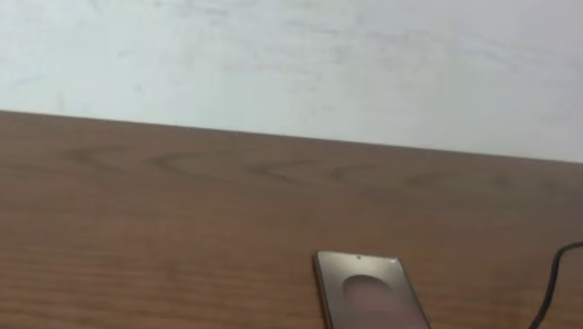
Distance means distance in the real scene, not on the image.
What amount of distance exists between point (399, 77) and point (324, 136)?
0.394ft

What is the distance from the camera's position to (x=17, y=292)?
0.306 metres

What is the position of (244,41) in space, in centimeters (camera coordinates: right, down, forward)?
(-5.6, -14.2, 57.8)

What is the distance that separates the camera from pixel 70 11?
0.513 m

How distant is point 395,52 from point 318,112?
11.8 centimetres

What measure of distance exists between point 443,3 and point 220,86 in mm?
285

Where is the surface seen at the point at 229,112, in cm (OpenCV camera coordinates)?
(-7.8, -6.4, 61.4)

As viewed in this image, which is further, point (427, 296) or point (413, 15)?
point (413, 15)

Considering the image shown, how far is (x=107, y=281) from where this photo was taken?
0.336m

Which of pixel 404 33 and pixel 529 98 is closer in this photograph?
pixel 404 33

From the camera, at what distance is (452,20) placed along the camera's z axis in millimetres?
636

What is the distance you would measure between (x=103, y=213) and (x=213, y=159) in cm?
16.4

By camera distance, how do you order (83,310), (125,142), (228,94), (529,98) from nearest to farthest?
1. (83,310)
2. (125,142)
3. (228,94)
4. (529,98)

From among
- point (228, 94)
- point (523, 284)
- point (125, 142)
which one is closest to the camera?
point (523, 284)

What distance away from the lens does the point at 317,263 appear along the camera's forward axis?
401 mm

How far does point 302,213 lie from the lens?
1.588ft

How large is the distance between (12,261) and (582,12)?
0.717m

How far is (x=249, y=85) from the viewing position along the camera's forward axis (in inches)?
23.82

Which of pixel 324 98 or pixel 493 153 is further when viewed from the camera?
pixel 493 153

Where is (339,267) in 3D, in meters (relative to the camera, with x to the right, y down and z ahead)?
(0.038, 0.084, 0.399)

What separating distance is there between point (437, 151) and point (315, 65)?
234 mm

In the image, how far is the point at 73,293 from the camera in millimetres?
317

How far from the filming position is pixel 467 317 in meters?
0.397
